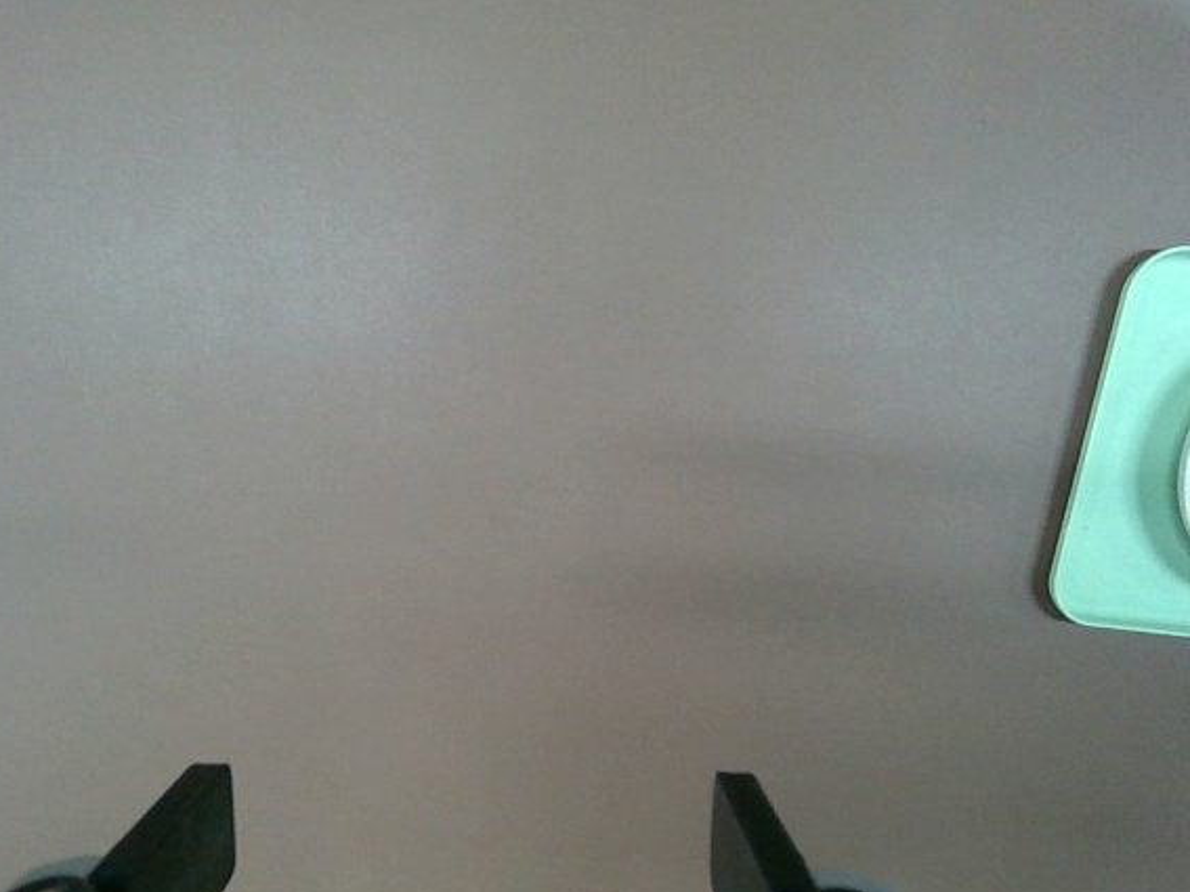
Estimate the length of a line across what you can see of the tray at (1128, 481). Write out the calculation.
Actual span ≈ 24.1 cm
Edge pixels: (1118, 294), (1118, 628)
Apparent span = 628 - 294 = 334 px
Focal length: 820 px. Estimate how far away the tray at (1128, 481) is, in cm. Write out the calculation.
Distance from the camera = focal length * actual span / apparent span = 820 * 24.1 / 334 = 59.2 cm
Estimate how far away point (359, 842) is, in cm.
62.7
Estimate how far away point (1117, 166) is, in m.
0.540
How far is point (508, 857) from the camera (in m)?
0.630
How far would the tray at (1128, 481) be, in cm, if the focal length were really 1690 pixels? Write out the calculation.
Distance from the camera = focal length * actual span / apparent span = 1690 * 24.1 / 334 = 121.9 cm
